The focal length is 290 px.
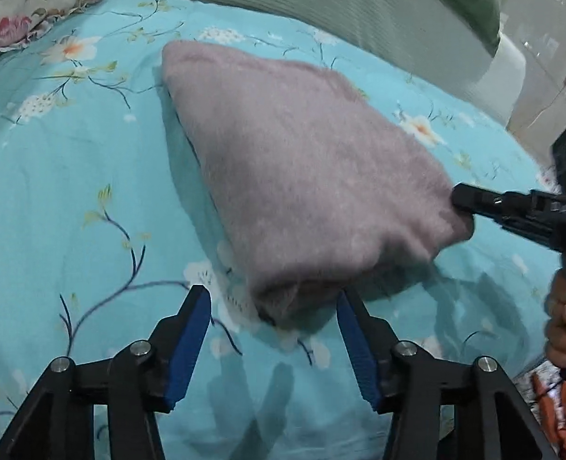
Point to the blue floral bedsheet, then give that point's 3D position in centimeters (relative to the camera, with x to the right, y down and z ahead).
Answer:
(45, 193), at (-16.1, -2.2, 14.6)

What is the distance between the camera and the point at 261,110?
0.20m

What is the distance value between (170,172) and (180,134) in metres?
0.05

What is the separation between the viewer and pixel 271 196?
0.16 m

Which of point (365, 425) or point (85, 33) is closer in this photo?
point (365, 425)

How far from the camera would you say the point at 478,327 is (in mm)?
219

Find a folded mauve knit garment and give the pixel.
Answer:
[303, 179]

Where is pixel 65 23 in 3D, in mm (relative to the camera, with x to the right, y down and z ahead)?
(-366, -344, 285)

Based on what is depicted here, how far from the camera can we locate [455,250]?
0.27 metres

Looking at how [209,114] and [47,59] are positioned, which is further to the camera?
[47,59]

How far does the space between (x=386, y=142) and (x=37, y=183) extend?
28.4cm

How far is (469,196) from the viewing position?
19.0 cm

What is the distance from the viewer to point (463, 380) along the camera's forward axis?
64 millimetres

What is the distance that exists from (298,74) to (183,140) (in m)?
0.17

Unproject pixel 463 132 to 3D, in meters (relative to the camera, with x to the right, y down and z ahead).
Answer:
(0.398, -0.207, 0.517)

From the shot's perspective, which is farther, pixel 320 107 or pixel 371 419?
pixel 320 107

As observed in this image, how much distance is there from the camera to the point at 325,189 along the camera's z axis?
16.9 centimetres

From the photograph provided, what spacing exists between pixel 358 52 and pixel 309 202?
1.867ft

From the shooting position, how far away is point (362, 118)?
0.26 metres
